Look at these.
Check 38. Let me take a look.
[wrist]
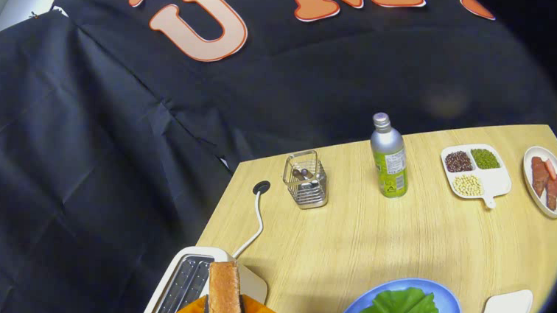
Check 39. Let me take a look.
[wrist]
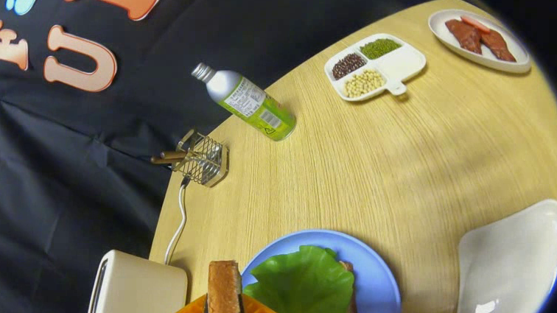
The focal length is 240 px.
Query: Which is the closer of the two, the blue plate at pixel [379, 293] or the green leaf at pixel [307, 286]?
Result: the blue plate
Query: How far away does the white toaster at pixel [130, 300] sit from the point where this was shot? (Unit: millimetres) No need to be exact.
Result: 244 millimetres
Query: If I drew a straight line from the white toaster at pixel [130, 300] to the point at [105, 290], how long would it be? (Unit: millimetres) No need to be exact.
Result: 44 millimetres
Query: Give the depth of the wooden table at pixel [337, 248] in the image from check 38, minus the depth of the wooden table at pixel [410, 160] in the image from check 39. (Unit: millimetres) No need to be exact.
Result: 188 millimetres
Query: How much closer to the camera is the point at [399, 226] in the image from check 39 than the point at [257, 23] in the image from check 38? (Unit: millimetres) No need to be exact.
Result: 380 millimetres
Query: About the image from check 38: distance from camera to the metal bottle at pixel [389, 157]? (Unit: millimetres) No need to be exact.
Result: 399 millimetres
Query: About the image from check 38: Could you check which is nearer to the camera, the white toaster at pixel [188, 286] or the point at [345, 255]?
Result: the white toaster at pixel [188, 286]
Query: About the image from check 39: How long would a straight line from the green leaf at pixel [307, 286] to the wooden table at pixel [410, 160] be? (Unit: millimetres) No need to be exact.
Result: 182 millimetres
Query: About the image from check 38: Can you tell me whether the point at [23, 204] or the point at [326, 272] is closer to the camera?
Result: the point at [326, 272]
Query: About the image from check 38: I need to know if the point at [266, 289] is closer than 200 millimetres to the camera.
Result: no
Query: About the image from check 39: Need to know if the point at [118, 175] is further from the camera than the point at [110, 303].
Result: yes
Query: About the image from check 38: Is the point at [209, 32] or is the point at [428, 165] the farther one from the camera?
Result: the point at [209, 32]
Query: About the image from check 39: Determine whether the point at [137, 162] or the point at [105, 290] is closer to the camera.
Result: the point at [105, 290]
